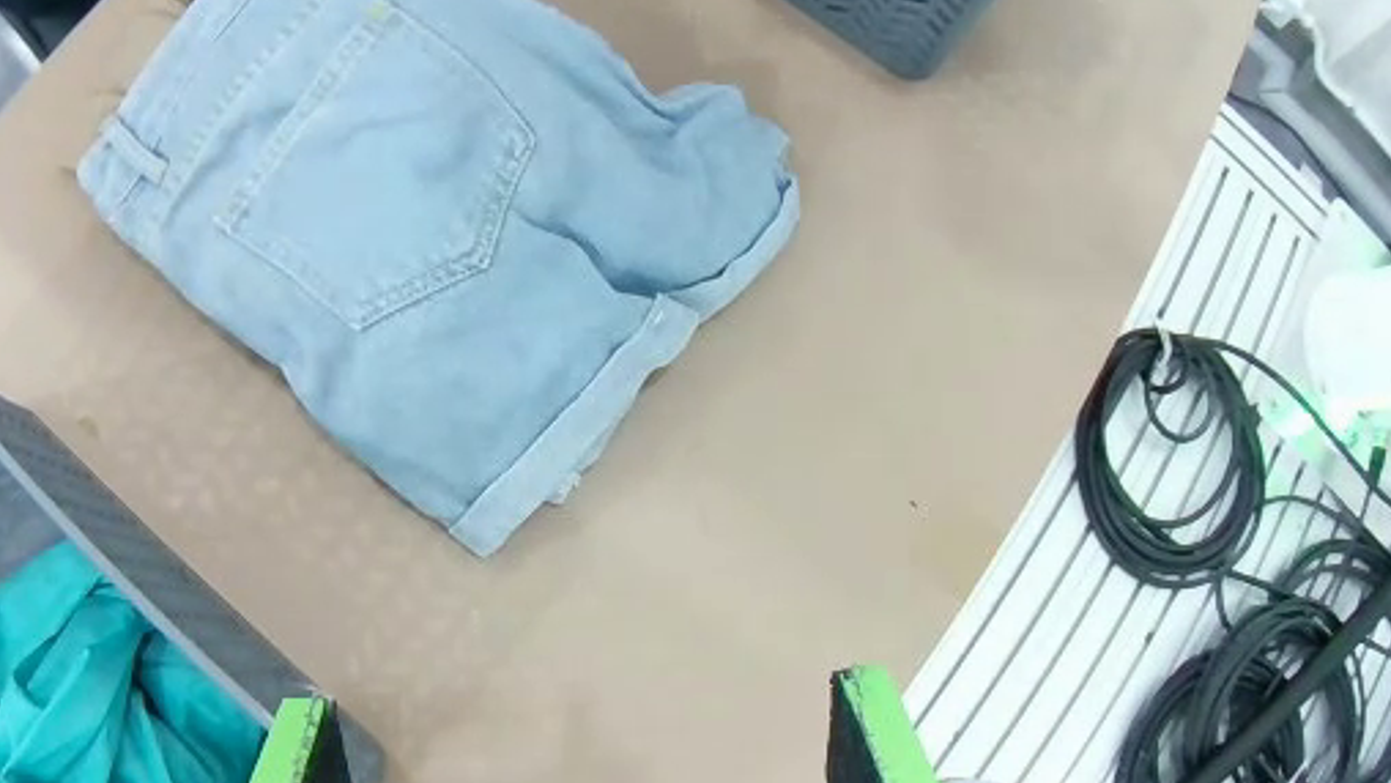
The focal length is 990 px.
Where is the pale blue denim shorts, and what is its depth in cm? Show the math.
Location: (403, 173)
Endpoints: (278, 365), (576, 22)
Span in pixels = sqrt((576 - 278)^2 + (365 - 22)^2) = 454 px
Actual span: about 20.8 cm
Depth = focal length * actual span / span in pixels = 990 * 20.8 / 454 = 45.4 cm
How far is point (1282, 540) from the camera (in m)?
0.604
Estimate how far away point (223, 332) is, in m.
0.485
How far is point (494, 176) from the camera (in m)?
0.420
